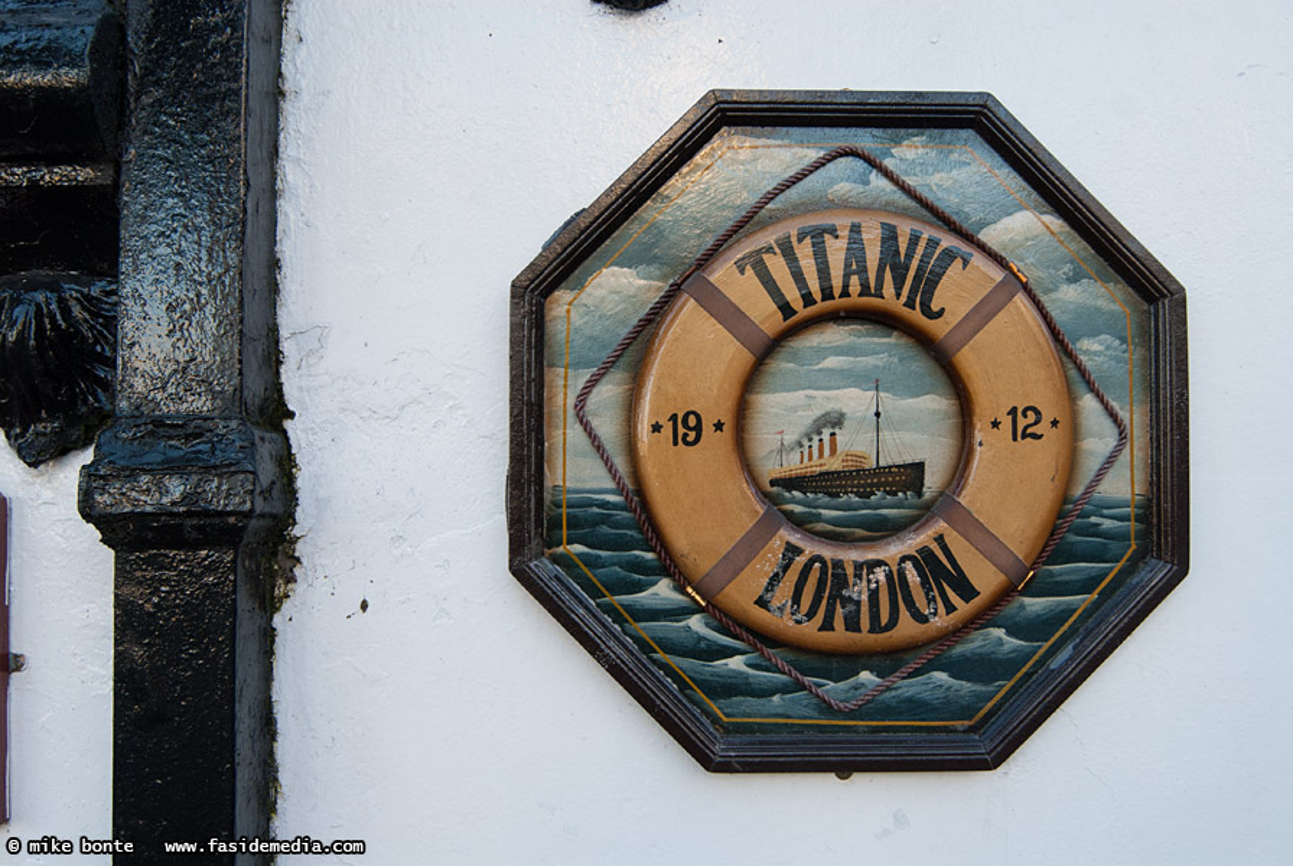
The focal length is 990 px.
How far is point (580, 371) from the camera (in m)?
0.88
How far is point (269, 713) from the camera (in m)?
0.87
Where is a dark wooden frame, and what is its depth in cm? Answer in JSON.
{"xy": [1160, 432], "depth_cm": 88.6}
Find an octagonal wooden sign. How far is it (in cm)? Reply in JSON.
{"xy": [849, 432], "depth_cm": 88.1}
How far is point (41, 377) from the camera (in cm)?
86.6
